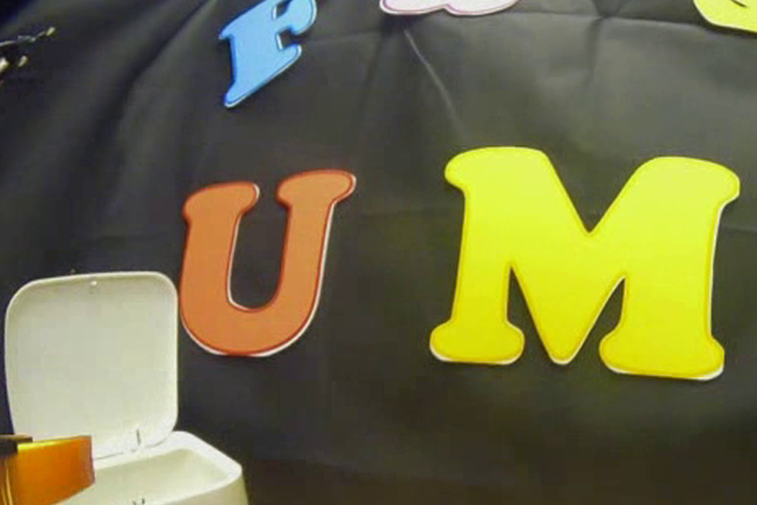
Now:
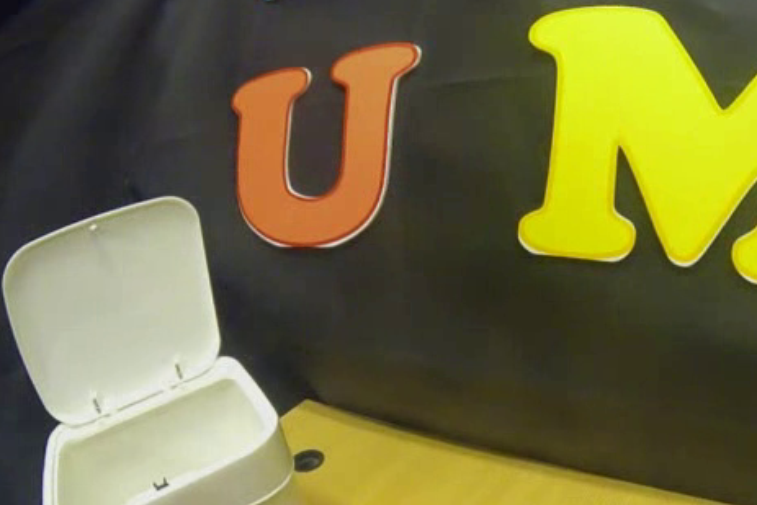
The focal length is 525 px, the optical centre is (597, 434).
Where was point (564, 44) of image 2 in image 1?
[471, 181]
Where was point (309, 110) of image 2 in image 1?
[255, 225]
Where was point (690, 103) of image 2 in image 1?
[564, 229]
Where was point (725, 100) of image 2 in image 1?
[589, 225]
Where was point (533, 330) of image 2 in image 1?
[439, 429]
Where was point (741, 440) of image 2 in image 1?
out of view
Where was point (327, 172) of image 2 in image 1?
[266, 286]
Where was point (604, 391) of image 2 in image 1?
[501, 480]
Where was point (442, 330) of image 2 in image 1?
[358, 433]
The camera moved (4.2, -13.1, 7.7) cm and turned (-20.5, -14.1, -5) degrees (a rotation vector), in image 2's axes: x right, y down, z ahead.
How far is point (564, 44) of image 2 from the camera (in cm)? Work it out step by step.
Match in image 1: (471, 181)
Lens distortion: too large to triangulate
Depth ≈ 38.2 cm
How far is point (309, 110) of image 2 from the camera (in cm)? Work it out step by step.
Match in image 1: (255, 225)
Lens distortion: too large to triangulate
Depth ≈ 49.7 cm
